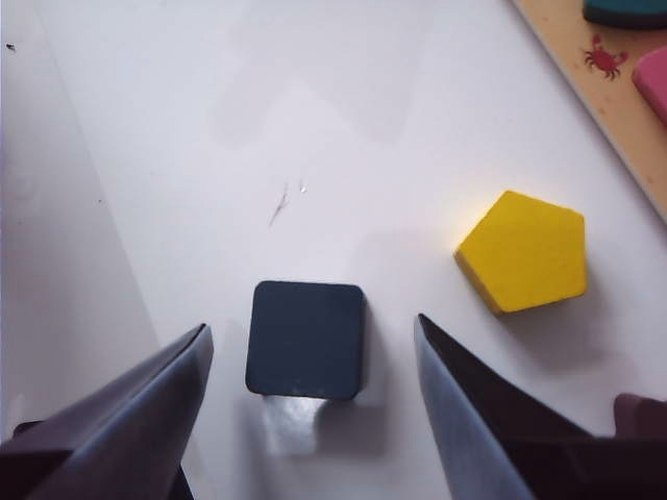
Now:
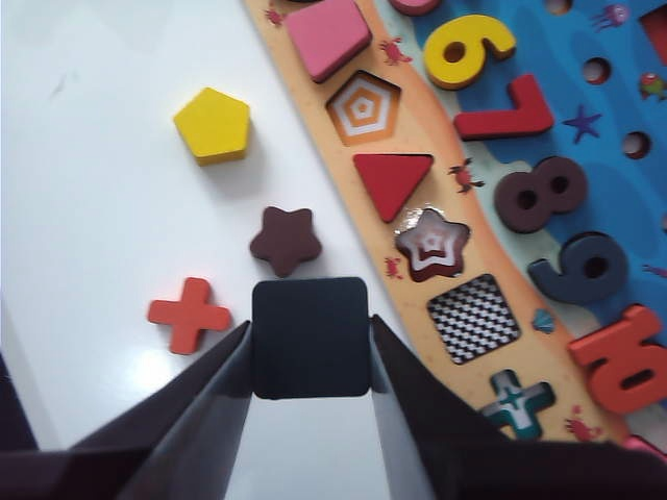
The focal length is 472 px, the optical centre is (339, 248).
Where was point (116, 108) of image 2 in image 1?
[357, 227]
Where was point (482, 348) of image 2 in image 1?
out of view
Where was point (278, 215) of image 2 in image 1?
[665, 417]
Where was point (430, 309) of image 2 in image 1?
out of view
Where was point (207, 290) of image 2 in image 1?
out of view
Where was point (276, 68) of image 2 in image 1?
[616, 145]
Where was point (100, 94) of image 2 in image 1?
[335, 208]
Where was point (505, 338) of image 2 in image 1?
out of view
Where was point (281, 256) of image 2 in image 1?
out of view
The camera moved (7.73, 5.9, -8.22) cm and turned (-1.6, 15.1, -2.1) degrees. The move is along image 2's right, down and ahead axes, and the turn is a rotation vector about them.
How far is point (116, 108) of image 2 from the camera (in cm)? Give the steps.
Match in image 1: (357, 227)
Lens distortion: small
Without the rotation = (357, 227) rotated by (1.6, -15.1, 2.1) degrees = (232, 211)
Disparity in x = 232 - 116 = 116 px
Pixels from centre = 232 - 339 = -107 px
Depth = (focal length * move right - pixels from centre * move ahead) / disparity = (472 * 7.73 - (-107) * (-8.22)) / 116 = (3648.56 - 879.54) / 116 = 2769.02 / 116 = 23.9 cm
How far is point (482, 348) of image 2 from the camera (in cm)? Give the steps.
Match in image 1: out of view, so can't triangulate
Depth ≈ 22.6 cm
